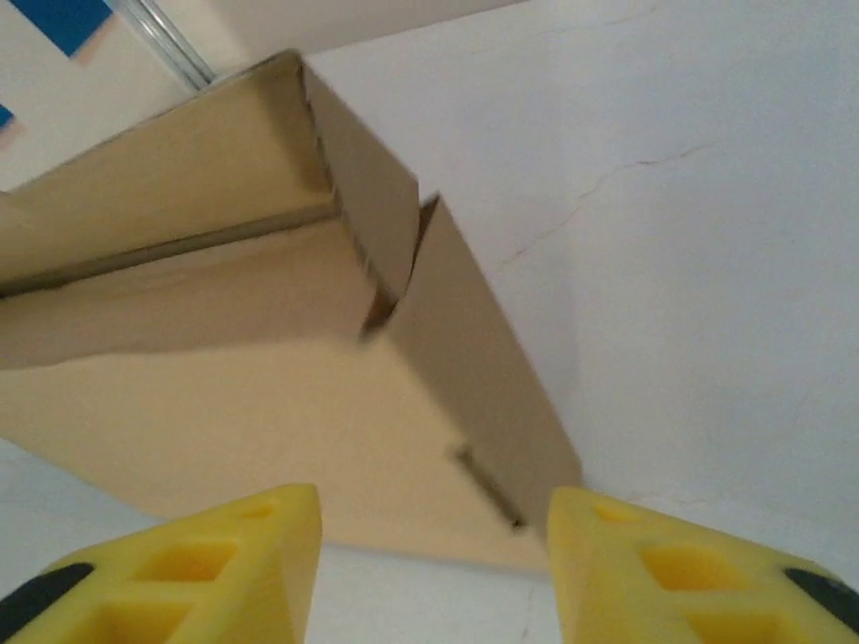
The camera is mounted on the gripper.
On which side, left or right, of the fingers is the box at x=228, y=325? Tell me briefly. Left, judging by the image.
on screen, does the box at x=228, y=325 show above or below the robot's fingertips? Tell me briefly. In the 2D image, the box at x=228, y=325 is above the robot's fingertips.
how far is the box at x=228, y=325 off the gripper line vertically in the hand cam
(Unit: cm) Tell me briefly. Just 0.8cm up.
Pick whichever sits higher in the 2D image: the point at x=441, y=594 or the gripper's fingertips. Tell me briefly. In the 2D image, the gripper's fingertips appear higher than the point at x=441, y=594.
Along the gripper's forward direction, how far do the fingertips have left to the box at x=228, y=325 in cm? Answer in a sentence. That'd be 5.7cm.
